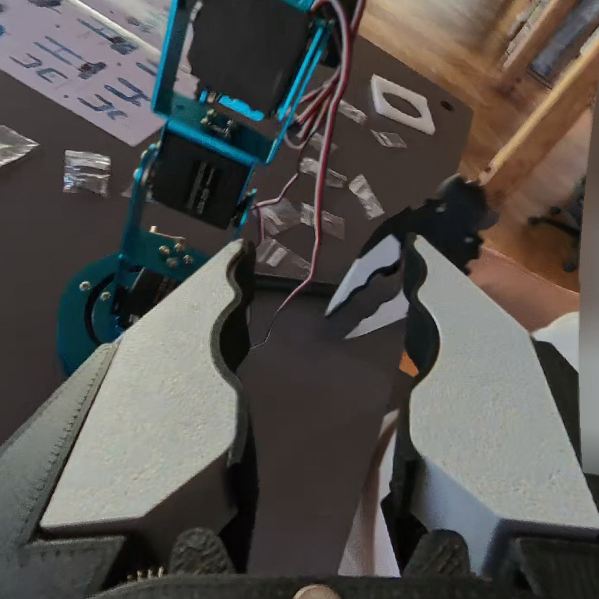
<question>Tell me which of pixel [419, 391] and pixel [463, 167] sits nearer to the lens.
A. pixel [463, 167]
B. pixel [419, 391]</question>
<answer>B.</answer>
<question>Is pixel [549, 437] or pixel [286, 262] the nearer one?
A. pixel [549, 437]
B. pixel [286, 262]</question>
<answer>A.</answer>
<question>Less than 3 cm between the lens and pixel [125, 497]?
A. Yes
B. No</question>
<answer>B.</answer>
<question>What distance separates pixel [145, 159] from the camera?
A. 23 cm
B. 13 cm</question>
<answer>A.</answer>
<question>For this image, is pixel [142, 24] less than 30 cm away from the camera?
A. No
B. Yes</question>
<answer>A.</answer>
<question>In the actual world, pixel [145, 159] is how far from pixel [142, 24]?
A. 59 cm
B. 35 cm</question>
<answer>A.</answer>
